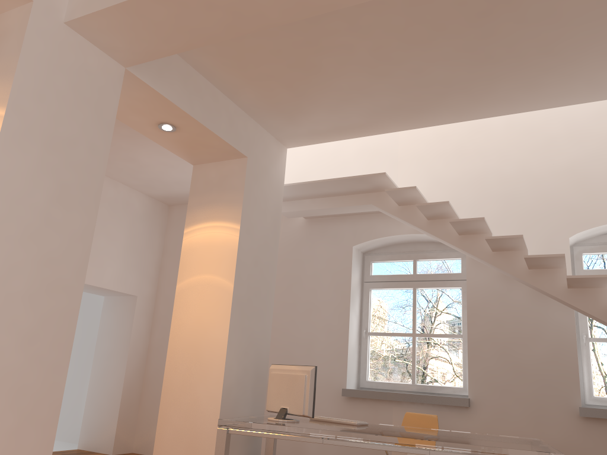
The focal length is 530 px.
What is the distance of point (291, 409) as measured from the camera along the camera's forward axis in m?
4.00

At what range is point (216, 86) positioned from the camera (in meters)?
4.46

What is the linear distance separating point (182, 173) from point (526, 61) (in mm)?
4122

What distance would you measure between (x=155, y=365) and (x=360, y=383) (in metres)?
2.83

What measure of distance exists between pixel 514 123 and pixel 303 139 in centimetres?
238

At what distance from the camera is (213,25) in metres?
3.05

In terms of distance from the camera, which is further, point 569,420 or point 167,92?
point 569,420

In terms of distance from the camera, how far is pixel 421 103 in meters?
4.49

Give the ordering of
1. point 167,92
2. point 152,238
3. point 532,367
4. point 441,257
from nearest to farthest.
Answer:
point 167,92 < point 532,367 < point 441,257 < point 152,238

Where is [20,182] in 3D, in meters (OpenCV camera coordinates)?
(-1.51, -0.24, 2.81)

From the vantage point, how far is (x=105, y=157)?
11.0ft

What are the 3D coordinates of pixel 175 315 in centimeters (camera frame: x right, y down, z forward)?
(-114, 79, 470)

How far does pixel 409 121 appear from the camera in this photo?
4796mm

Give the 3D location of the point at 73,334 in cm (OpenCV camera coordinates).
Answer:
(-133, 62, 305)

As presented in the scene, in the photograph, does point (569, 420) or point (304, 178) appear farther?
point (304, 178)

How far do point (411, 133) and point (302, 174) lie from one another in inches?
58.5

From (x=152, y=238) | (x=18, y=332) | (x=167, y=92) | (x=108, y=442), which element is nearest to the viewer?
(x=18, y=332)

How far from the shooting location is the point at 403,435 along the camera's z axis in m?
3.50

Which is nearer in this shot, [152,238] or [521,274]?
[521,274]

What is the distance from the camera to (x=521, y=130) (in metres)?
5.72

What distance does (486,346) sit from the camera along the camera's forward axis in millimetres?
5260

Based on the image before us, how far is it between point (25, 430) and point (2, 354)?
432mm

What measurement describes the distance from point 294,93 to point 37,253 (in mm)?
2471
